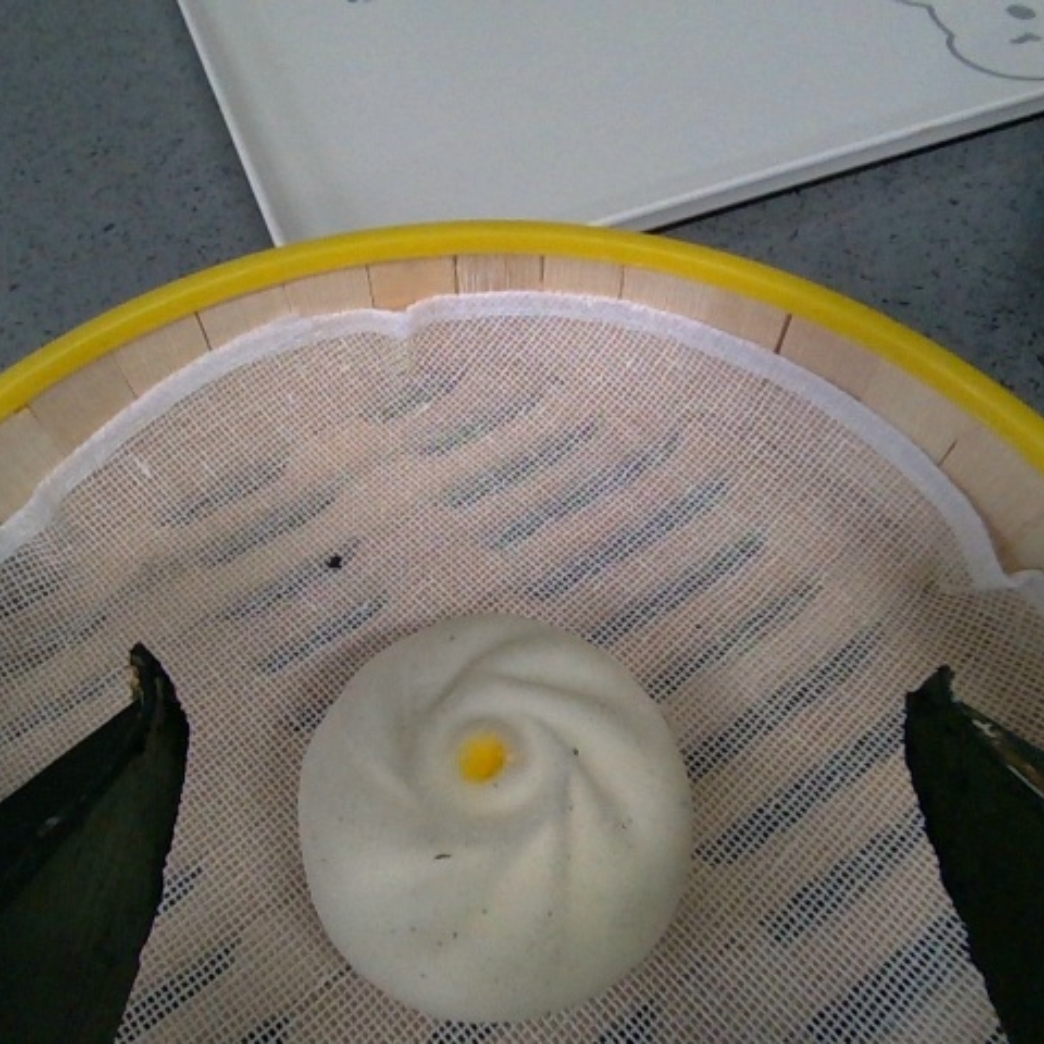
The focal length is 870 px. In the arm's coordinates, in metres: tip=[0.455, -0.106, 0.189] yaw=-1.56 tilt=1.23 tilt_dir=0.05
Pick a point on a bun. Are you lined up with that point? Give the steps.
Bun: pixel (494, 847)
Where the gripper would land, going straight down: (537, 763)
Error right in the picture ≈ -0.006 m
Error up in the picture ≈ -0.010 m
Picture right, in the arm's axes = (cos(yaw), sin(yaw)) = (cos(-1.56), sin(-1.56)) = (0.011, -1.000)
Picture up, in the arm's axes = (-sin(yaw), cos(yaw)) = (1.000, 0.011)
Move = error right · picture right + error up · picture up = -0.006 · (0.011, -1.000) + (-0.010) · (1.000, 0.011) = (-0.010, 0.006) m
Target = tip + move = (0.455, -0.106) + (-0.010, 0.006) = (0.445, -0.100) m
Distance to move = √((-0.010)² + 0.006²) = 0.012 m
Lined up (within 0.02 m)? 0.012 < 0.02, so yes
